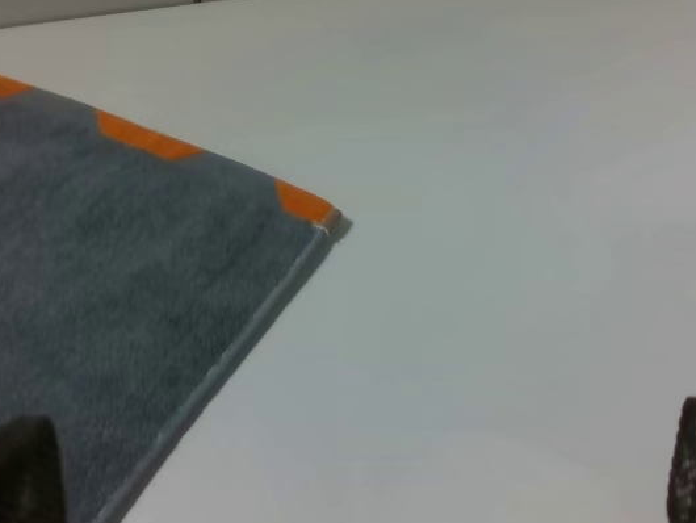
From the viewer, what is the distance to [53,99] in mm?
592

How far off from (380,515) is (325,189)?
0.719ft

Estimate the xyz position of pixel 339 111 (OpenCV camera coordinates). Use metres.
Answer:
(-0.006, -0.107, 0.567)

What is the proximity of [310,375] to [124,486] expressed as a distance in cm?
10.7

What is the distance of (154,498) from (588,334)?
0.782 ft

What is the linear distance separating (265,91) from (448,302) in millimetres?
235

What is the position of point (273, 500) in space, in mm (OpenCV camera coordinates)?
(-36, 114, 385)

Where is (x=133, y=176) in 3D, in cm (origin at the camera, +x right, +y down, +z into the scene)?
(-14.2, -5.6, 53.0)

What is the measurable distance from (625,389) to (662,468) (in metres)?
0.04

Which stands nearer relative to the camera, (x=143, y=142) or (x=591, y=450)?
(x=591, y=450)

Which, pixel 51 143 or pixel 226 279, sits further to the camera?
pixel 51 143

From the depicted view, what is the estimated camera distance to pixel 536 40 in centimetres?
60.0

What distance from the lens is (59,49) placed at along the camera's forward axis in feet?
2.15

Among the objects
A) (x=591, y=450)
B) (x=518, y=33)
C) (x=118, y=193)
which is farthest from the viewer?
(x=518, y=33)

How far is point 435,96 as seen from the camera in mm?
568

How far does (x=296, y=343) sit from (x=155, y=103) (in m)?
0.25

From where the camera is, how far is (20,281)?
1.552 ft

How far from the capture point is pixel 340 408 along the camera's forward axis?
1.354ft

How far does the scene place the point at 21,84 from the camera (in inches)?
23.93

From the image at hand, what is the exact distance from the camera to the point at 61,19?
696 millimetres

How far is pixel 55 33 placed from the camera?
0.67m

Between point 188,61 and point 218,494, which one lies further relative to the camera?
point 188,61

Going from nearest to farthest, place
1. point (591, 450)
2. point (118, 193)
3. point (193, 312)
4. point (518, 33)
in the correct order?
point (591, 450) → point (193, 312) → point (118, 193) → point (518, 33)
